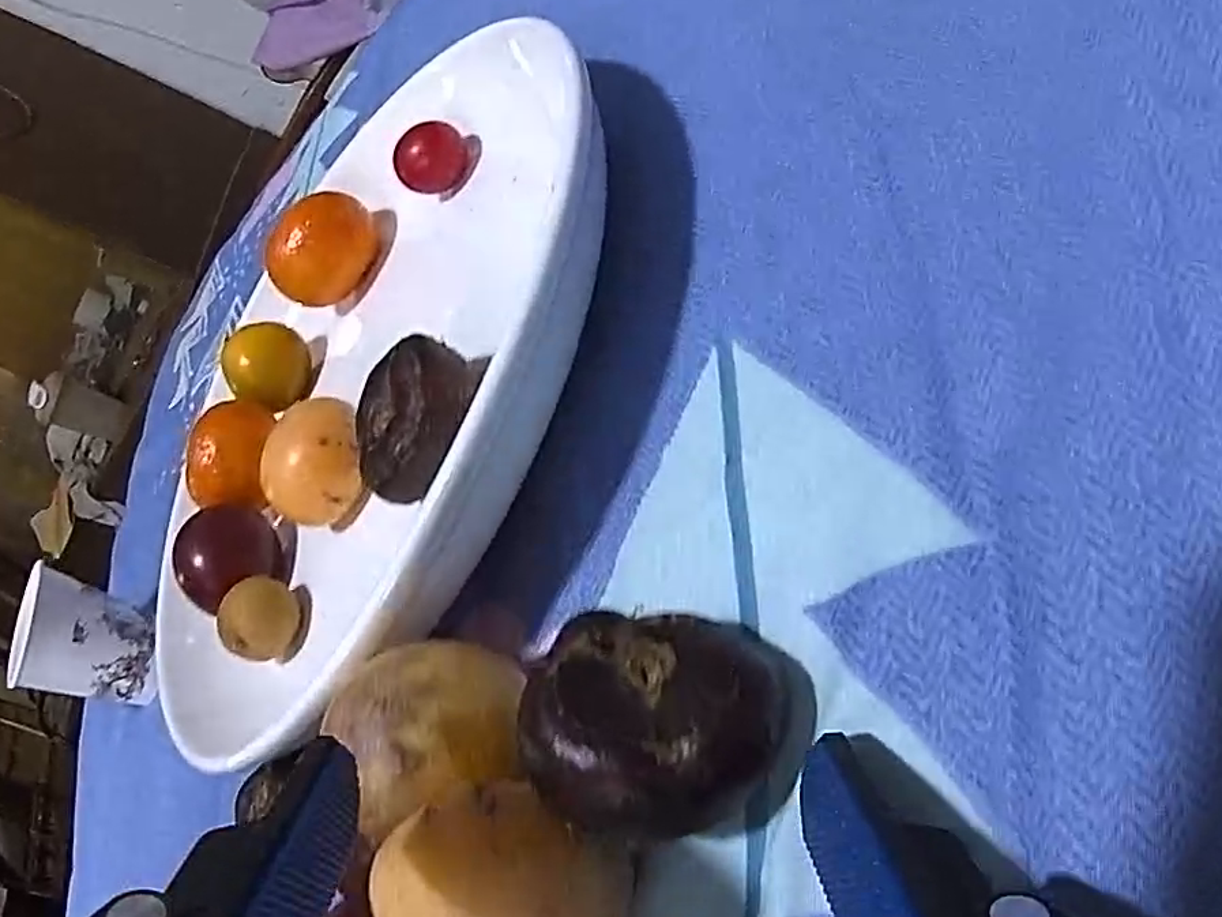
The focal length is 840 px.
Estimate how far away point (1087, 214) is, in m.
0.112
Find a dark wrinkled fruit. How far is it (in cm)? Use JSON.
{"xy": [649, 722], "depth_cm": 11.7}
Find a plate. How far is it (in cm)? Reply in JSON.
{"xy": [491, 267], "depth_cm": 24.0}
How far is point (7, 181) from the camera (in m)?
0.939
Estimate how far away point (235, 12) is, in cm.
114.2
